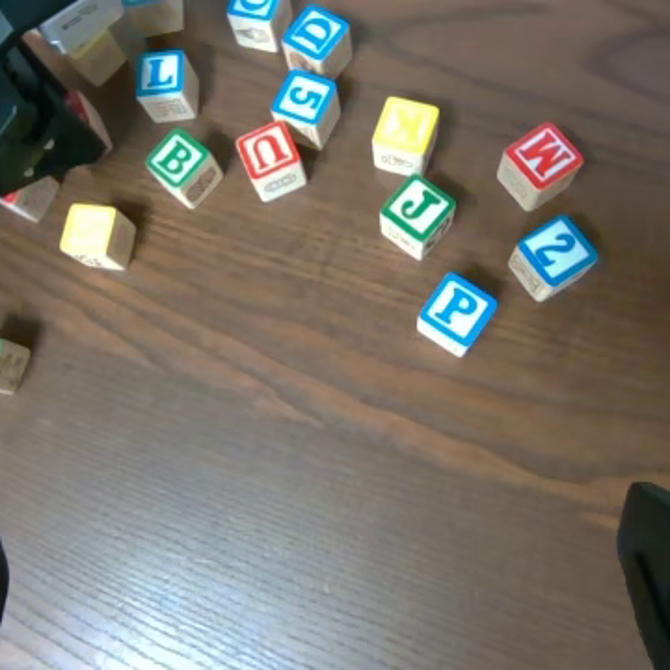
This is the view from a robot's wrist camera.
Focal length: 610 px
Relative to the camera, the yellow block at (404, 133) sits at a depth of 334 mm.
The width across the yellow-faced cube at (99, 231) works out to 40 mm.
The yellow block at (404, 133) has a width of 31 mm.
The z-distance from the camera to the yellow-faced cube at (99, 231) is 353 mm.
